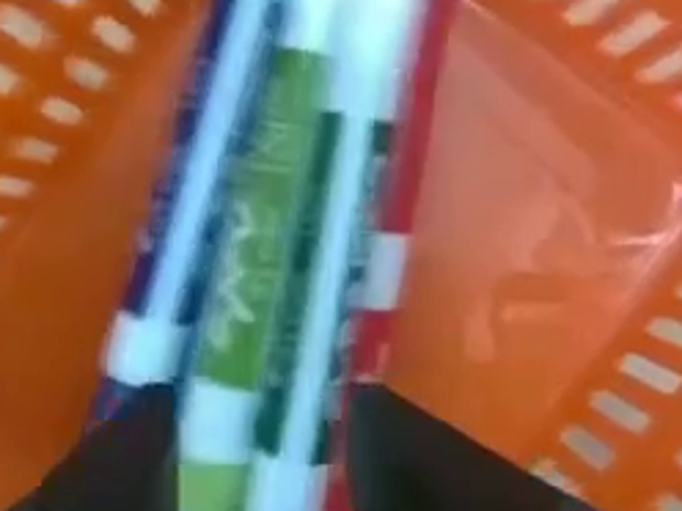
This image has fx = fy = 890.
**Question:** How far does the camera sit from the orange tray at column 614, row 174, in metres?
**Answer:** about 0.15 m

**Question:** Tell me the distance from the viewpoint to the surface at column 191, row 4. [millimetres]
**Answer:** about 140 mm

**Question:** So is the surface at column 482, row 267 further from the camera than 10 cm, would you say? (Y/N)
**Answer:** Y

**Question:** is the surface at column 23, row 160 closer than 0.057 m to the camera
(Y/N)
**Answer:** N

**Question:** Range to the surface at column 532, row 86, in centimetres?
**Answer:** about 15 cm

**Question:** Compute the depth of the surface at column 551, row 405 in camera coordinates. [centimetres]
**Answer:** about 15 cm

